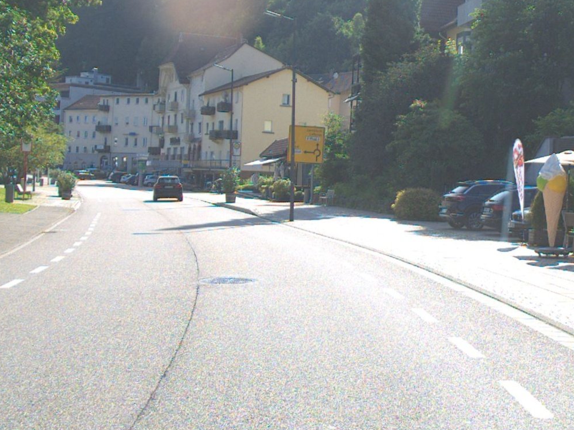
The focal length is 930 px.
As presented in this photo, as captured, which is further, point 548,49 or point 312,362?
point 548,49

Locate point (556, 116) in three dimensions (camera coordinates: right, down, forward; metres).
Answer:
(10.09, -3.50, 34.26)

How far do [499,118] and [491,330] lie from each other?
33566mm

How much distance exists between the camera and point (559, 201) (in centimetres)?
1906

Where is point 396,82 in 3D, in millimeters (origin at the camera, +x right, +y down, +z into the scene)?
(5259, -6078, 44253)

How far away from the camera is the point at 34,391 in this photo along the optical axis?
6693mm

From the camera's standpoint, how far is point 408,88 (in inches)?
1720

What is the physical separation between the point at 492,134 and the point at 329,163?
46.4 feet

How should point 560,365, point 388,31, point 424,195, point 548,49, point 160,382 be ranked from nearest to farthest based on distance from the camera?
point 160,382 < point 560,365 < point 424,195 < point 548,49 < point 388,31

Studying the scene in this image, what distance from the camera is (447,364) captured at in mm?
7547

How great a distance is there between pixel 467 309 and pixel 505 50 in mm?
32322

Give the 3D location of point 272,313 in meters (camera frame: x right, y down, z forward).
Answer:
(-0.15, 1.05, 10.58)

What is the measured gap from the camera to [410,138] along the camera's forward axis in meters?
40.3

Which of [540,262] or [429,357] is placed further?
[540,262]

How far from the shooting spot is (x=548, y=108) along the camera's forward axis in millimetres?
41156

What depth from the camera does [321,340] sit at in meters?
8.82

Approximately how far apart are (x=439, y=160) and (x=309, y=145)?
13356mm

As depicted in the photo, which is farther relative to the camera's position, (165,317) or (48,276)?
(48,276)

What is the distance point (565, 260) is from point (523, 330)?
30.4 ft

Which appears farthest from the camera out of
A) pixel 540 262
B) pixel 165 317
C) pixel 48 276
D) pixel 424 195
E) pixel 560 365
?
pixel 424 195

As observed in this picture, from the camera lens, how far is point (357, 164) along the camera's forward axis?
167 ft

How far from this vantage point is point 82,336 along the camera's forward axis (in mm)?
9005

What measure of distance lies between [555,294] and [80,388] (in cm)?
724
